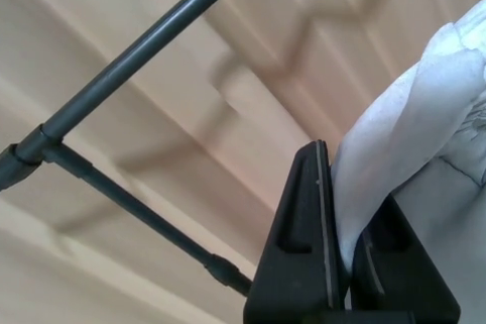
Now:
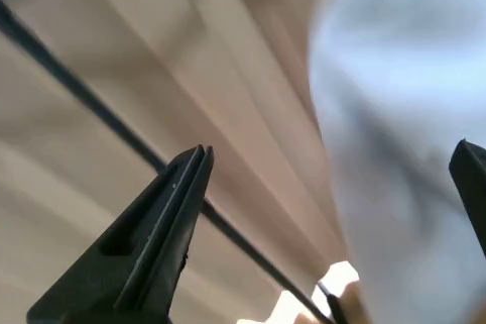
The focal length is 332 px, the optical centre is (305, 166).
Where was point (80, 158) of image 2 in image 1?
[135, 240]
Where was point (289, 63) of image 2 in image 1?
[321, 128]
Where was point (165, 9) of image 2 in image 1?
[200, 100]
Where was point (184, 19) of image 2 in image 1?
[217, 106]
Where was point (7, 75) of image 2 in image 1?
[73, 177]
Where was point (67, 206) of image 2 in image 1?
[126, 283]
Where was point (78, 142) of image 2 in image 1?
[132, 226]
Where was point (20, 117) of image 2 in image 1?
[84, 211]
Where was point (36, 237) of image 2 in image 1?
[103, 311]
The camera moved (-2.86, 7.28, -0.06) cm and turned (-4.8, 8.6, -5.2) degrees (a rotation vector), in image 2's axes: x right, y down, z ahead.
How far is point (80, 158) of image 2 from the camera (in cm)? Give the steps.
In image 1: (135, 240)
Lens distortion: small
Without the rotation = (135, 240) rotated by (4.8, -8.6, 5.2) degrees = (64, 198)
Parallax in y = 198 − 158 = 40 px
Pixels from centre = 198 − 166 = 32 px
Depth = (focal length × move down − pixels from centre × move ahead) / parallax = (332 × 7.28 − 32 × (-0.06)) / 40 = (2416.96 − (-1.92)) / 40 = 2418.88 / 40 = 60.5 cm
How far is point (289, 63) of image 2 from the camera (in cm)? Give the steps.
In image 1: (321, 128)
Lens distortion: small
Without the rotation = (321, 128) rotated by (4.8, -8.6, 5.2) degrees = (276, 99)
Parallax in y = 99 − 63 = 36 px
Pixels from centre = 99 − 166 = -67 px
Depth = (focal length × move down − pixels from centre × move ahead) / parallax = (332 × 7.28 − (-67) × (-0.06)) / 36 = (2416.96 − 4.02) / 36 = 2412.94 / 36 = 67.0 cm
